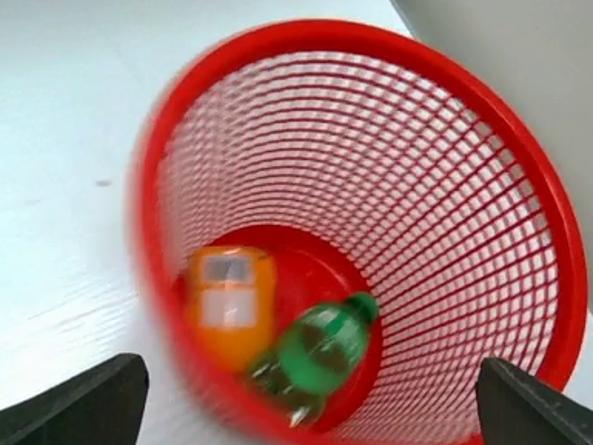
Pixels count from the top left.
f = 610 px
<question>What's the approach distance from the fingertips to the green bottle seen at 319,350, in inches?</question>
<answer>The green bottle seen at 319,350: 6.3in.</answer>
